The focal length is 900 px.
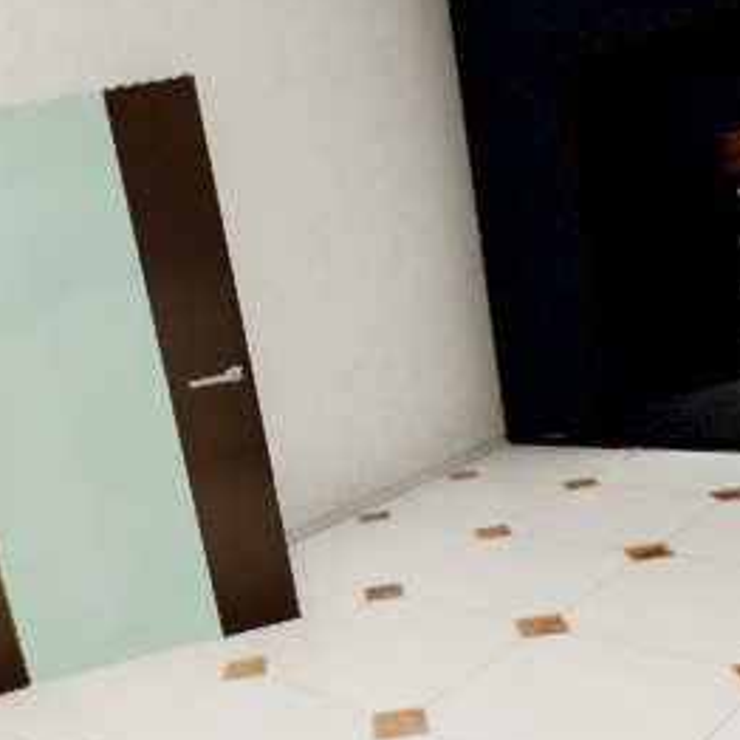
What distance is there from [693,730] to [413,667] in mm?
907

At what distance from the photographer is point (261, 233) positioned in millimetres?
4441

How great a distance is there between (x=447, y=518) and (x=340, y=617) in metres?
1.17

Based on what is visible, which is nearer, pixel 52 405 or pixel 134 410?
pixel 52 405

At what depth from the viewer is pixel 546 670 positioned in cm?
284

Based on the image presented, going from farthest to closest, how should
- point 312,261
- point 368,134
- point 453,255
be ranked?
point 453,255, point 368,134, point 312,261

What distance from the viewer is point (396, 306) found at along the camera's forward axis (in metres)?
5.12

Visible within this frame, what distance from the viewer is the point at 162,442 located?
13.1ft

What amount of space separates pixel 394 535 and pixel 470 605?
101 cm

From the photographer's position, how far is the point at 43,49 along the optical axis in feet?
12.0

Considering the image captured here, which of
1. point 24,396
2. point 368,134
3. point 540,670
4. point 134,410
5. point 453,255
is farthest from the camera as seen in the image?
point 453,255

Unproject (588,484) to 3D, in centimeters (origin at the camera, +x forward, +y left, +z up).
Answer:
(472, -109, -61)

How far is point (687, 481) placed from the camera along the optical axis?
14.8ft

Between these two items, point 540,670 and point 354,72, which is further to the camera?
point 354,72

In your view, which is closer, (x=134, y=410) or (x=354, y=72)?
(x=134, y=410)

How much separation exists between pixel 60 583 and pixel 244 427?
1.07 meters

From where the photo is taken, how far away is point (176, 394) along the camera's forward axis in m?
3.32

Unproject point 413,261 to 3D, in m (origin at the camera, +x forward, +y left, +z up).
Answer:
(5.23, -0.21, 0.57)

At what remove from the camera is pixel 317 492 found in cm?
465

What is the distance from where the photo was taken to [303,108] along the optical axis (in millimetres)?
4669

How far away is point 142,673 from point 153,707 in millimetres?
306

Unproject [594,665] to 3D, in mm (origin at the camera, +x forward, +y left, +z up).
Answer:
(2837, -691, -937)

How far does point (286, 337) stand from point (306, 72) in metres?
1.31
